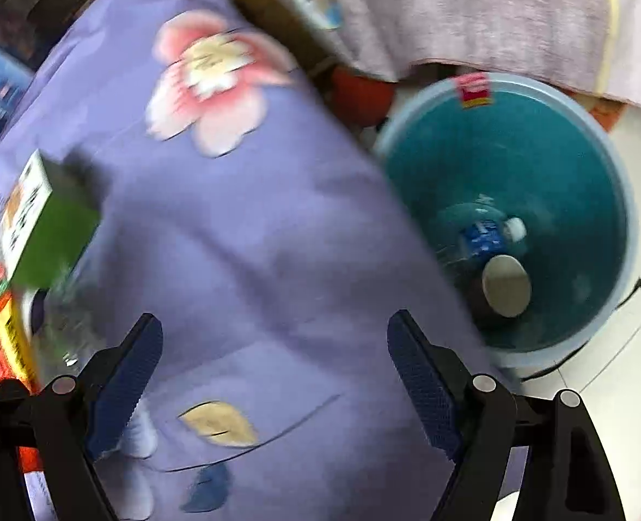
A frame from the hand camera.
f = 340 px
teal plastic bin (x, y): (515,161)
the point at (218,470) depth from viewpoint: 0.170 m
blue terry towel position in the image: not found
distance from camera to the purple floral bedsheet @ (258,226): 0.187 m
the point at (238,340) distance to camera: 0.180 m
